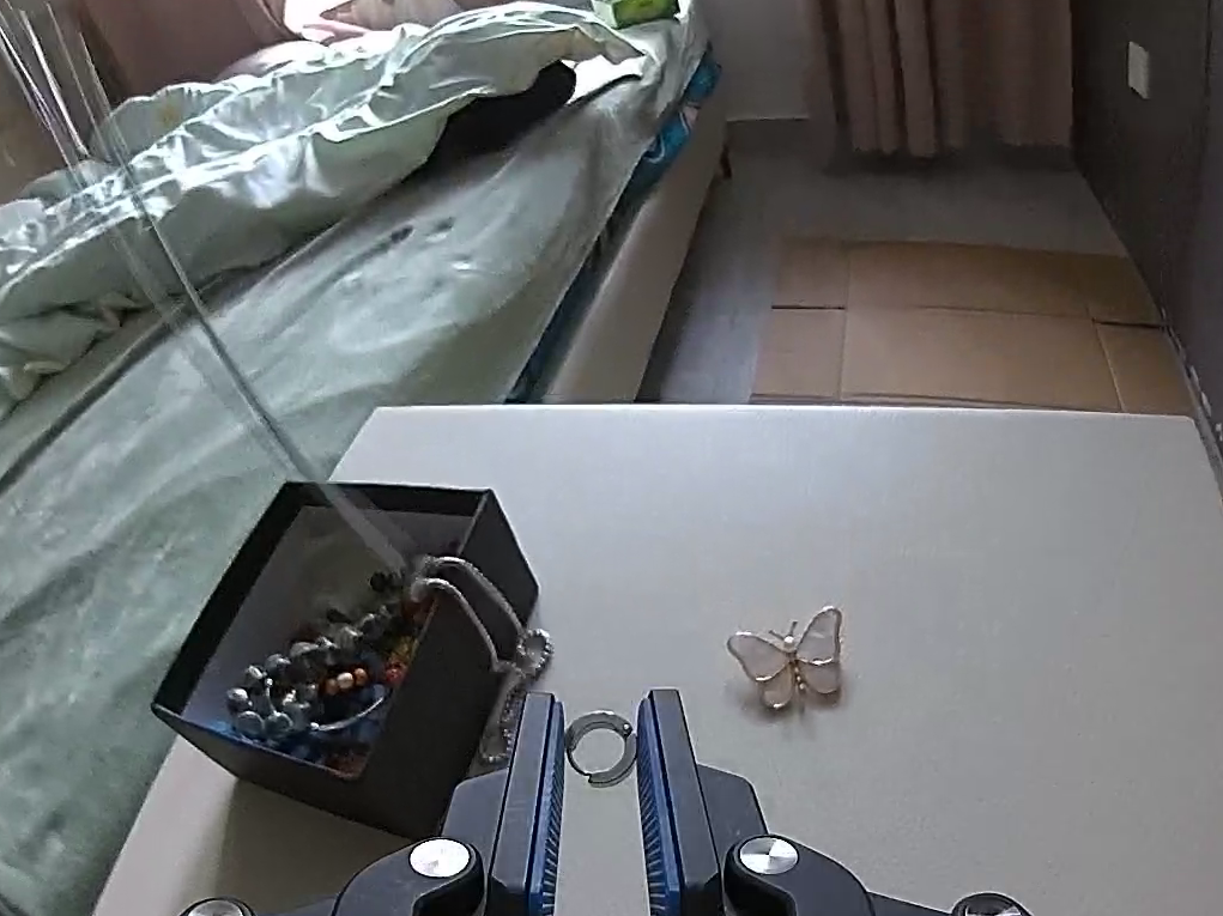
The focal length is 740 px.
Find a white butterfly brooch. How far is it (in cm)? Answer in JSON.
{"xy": [793, 663], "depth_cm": 24.3}
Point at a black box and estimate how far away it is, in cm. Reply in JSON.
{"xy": [300, 554], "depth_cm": 29.6}
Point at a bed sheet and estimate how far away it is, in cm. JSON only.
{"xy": [114, 496], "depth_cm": 44.2}
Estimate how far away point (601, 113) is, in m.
0.788
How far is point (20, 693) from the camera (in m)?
0.341
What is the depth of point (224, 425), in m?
0.461
